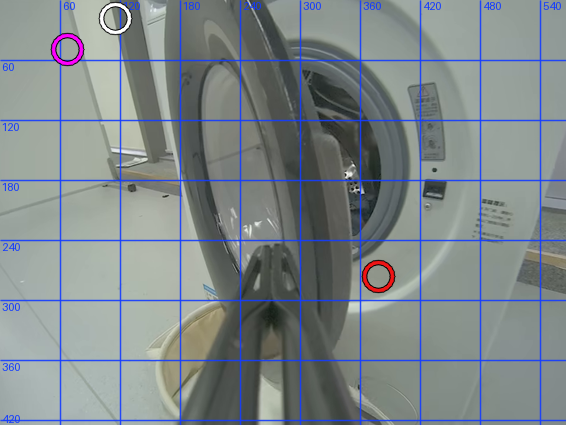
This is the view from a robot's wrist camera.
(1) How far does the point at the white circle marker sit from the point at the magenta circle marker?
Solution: 14.4 in
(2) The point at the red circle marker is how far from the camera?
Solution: 17.3 in
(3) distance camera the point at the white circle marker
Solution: 70.4 in
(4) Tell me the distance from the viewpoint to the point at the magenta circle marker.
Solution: 68.6 in
